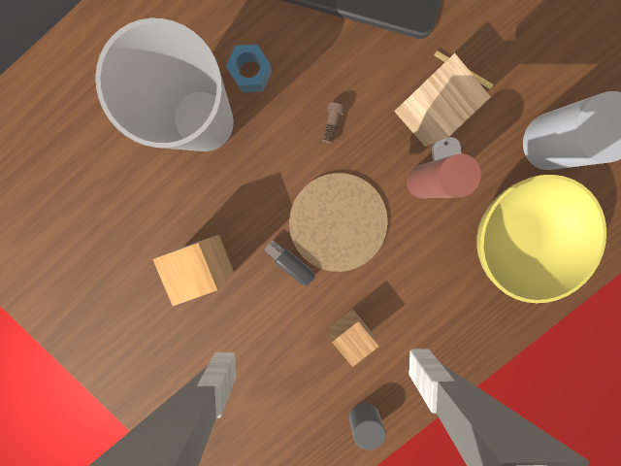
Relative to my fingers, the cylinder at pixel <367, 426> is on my right.
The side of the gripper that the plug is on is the left.
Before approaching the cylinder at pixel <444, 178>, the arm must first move 9.4 cm right and 10.1 cm up.
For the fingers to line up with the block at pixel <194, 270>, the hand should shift 9.3 cm left.
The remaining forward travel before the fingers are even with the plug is 12.0 cm.
